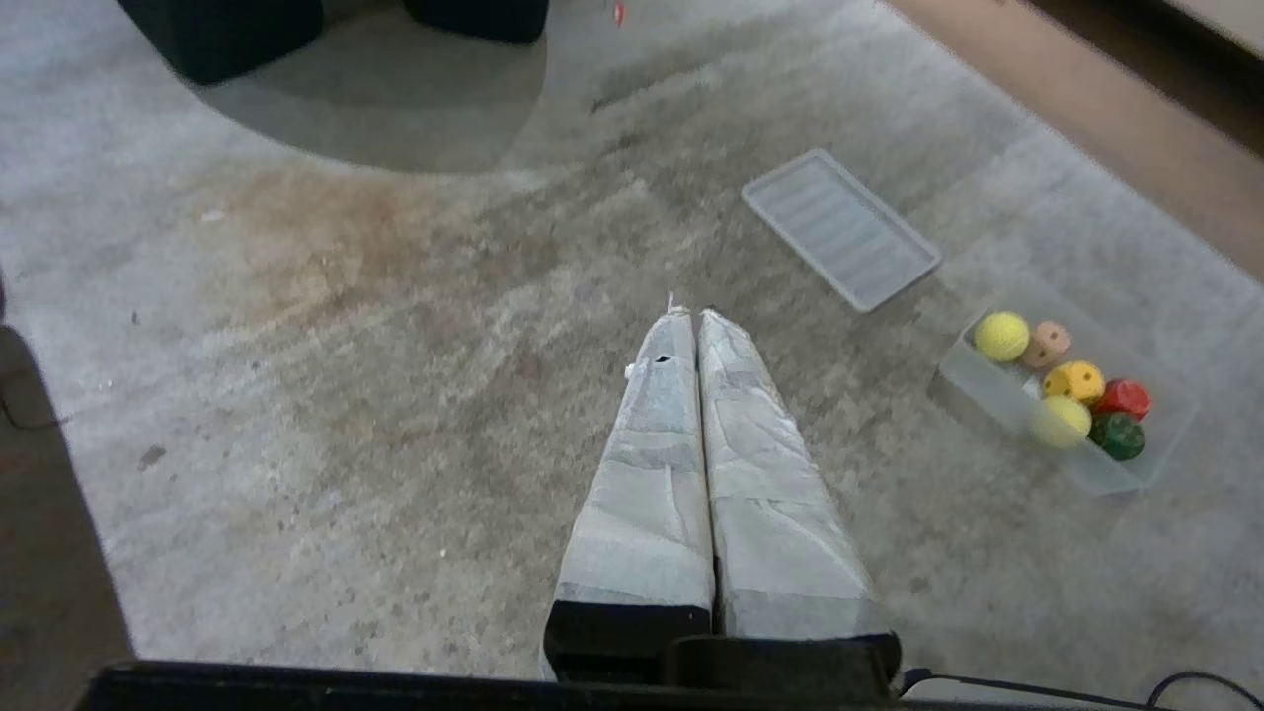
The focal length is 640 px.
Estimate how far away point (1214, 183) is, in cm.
111.5
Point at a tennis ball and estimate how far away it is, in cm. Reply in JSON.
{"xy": [1002, 334], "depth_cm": 82.0}
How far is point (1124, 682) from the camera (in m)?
0.677
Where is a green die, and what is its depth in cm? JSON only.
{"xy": [1117, 433], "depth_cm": 76.8}
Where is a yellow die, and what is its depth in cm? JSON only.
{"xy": [1077, 381], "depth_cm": 79.9}
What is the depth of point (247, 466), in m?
0.686
